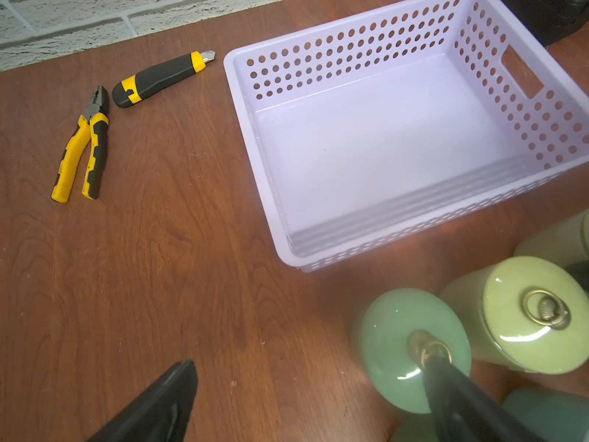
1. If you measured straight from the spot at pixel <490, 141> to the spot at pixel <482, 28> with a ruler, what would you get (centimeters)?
13.7 cm
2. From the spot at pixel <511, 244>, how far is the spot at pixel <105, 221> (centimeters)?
49.5 cm
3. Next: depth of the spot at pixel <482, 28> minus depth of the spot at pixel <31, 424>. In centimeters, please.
4.9 cm
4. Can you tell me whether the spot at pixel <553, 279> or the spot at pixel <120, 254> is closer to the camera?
The spot at pixel <553, 279>
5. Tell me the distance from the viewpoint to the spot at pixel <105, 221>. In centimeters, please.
33.3 cm
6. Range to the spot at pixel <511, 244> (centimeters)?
26.8 cm
